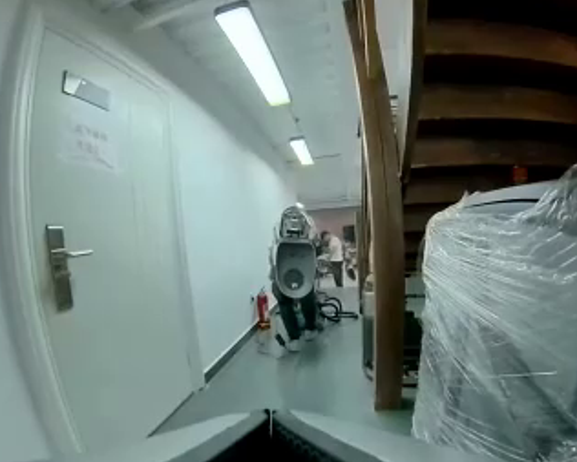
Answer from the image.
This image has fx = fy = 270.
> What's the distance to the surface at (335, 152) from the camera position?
Around 213.4 in.
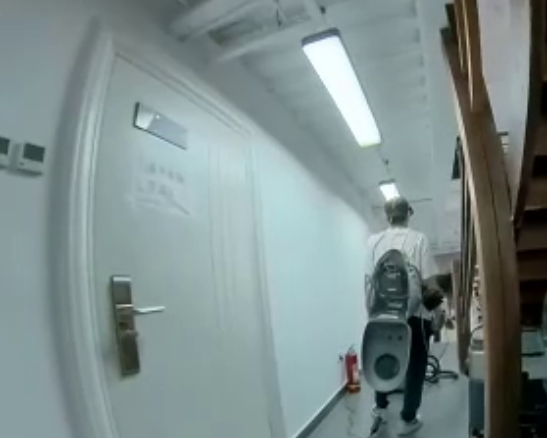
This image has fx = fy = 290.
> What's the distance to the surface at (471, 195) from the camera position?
Around 53.6 in.
